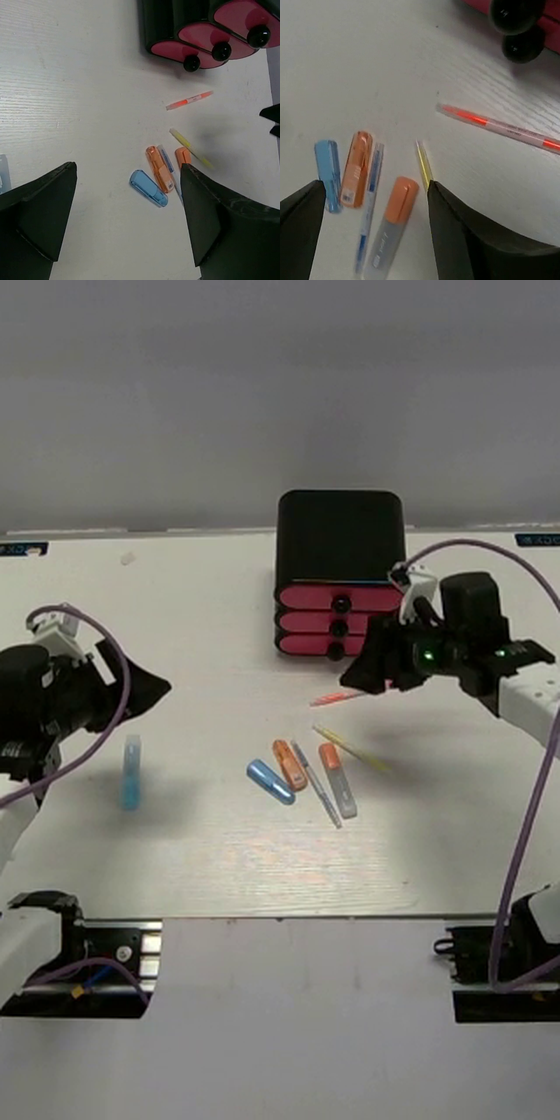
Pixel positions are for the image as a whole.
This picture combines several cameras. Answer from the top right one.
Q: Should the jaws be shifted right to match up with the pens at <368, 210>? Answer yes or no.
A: no
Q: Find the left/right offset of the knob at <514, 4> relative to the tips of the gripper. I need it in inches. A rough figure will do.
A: 3 inches right
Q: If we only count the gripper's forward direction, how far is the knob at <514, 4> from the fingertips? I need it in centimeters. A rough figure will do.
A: ~8 centimeters
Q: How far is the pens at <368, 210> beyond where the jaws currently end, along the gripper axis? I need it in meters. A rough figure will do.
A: ~0.07 meters
